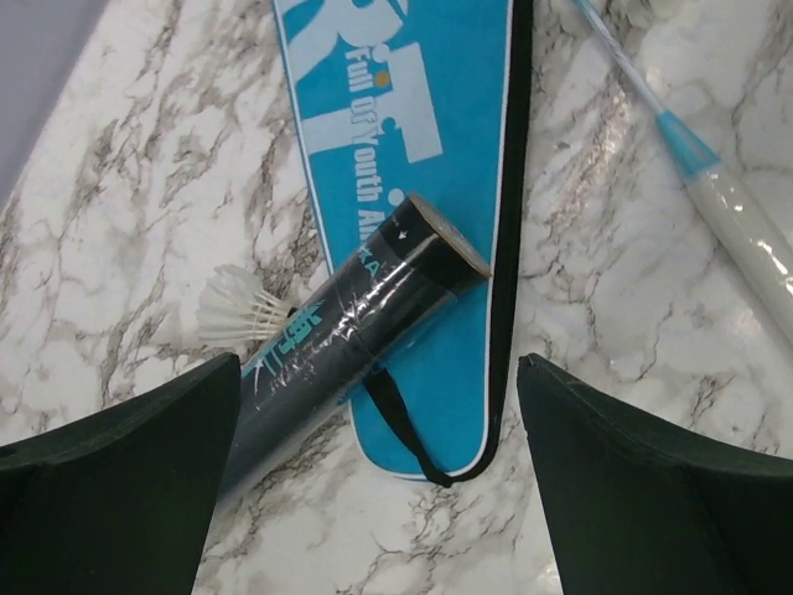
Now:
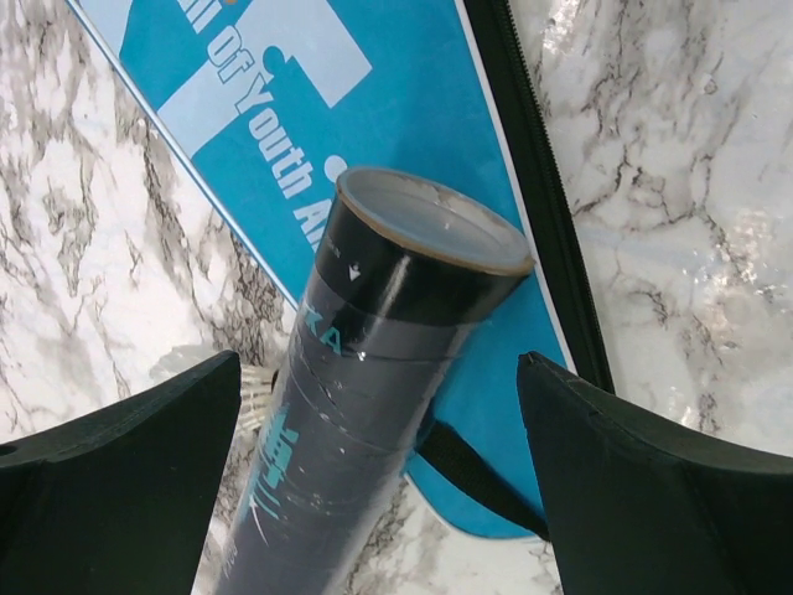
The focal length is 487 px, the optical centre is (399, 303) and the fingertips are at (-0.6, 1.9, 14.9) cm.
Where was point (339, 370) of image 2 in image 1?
[369, 286]
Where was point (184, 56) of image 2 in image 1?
[335, 99]
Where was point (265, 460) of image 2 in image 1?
[286, 335]
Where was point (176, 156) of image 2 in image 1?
[299, 150]
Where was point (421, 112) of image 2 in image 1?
[459, 186]
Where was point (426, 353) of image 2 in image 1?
[421, 296]
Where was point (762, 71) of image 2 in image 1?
[635, 240]
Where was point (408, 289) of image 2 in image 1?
[428, 253]
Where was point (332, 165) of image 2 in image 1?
[395, 194]
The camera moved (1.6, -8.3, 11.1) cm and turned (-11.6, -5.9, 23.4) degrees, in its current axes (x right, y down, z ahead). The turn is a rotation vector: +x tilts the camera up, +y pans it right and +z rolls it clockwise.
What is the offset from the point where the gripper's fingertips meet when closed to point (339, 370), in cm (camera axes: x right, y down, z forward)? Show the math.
Same point in image 1: (369, 286)
Lens distortion: small
With the camera's turn undone = (369, 286) rotated by (11.6, 5.9, -23.4) degrees = (393, 192)
Disparity in y = 192 - 370 = -178 px
Pixels from centre = 192 - 303 = -111 px
Depth = (focal length * move down - pixels from centre * move ahead) / disparity = (487 * (-8.3) - (-111) * 11.1) / (-178) = (-4042.1 - (-1232.1)) / (-178) = -2810 / (-178) = 15.8 cm
Right of the camera = (x - centre x) * depth / focal length = (339 - 399) * 15.8 / 487 = -1.9 cm
Down from the camera = (y - centre y) * depth / focal length = (370 - 303) * 15.8 / 487 = 2.2 cm
Offset = (right, down, depth) - fingertips = (-1.9, 2.2, 15.8) - (-0.6, 1.9, 14.9) = (-1.3, 0.3, 0.9) cm
Would the fingertips close on that exact spot? yes
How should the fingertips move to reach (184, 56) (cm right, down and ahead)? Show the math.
Same point in image 1: (335, 99)
Lens distortion: small
With the camera's turn undone = (335, 99) rotated by (11.6, 5.9, -23.4) degrees = (277, 16)
Disparity in x = 277 - 184 = 93 px
Pixels from centre = 277 - 399 = -122 px
Depth = (focal length * move right - pixels from centre * move ahead) / disparity = (487 * 1.6 - (-122) * 11.1) / 93 = (779.2 - (-1354.2)) / 93 = 2133.4 / 93 = 22.9 cm
Right of the camera ≈ -10.3 cm
Down from the camera ≈ -11.8 cm
Offset = (right, down, depth) - fingertips = (-10.3, -11.8, 22.9) - (-0.6, 1.9, 14.9) = (-9.7, -13.7, 8.0) cm
Would the fingertips close on that exact spot? no
